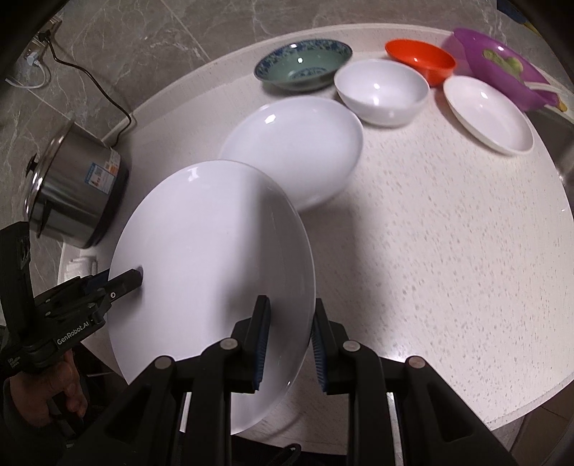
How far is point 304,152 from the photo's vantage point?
9.23 inches

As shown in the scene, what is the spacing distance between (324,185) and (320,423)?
237mm

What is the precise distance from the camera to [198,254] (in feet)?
0.576

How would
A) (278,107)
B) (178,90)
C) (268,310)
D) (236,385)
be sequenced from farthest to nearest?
1. (178,90)
2. (278,107)
3. (268,310)
4. (236,385)

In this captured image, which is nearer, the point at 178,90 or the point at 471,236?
the point at 471,236

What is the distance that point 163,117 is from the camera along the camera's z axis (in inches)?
14.69

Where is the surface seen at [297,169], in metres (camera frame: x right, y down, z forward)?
(0.013, -0.084, 0.232)

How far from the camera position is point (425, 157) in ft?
0.607

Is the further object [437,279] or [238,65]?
[238,65]

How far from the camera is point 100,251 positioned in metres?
0.338

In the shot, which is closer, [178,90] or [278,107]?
[278,107]

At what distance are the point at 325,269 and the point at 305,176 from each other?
0.103 m

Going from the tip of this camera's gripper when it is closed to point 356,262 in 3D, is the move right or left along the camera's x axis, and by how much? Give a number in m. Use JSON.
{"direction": "right", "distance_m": 0.061}

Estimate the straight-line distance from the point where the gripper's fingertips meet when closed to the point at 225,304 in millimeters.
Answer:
60

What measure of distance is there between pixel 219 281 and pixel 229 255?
0.95 inches

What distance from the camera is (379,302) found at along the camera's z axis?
17.1cm

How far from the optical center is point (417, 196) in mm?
179

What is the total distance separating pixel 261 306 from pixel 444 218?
0.182 metres

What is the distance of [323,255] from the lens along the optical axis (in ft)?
0.649

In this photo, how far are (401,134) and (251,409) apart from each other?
292 millimetres

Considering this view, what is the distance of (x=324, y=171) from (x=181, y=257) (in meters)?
0.166

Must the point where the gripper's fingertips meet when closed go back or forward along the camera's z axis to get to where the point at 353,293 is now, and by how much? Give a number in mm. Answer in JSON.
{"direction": "forward", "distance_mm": 51}

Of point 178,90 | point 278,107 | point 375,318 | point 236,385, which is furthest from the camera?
point 178,90

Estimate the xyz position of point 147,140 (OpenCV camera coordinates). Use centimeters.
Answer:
(-30.7, -23.0, 36.8)

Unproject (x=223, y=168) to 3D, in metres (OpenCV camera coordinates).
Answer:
(-0.050, -0.060, 0.159)

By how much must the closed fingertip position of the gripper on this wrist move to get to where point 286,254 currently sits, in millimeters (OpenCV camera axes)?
(-1, -30, 7)

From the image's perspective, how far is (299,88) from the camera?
241 millimetres
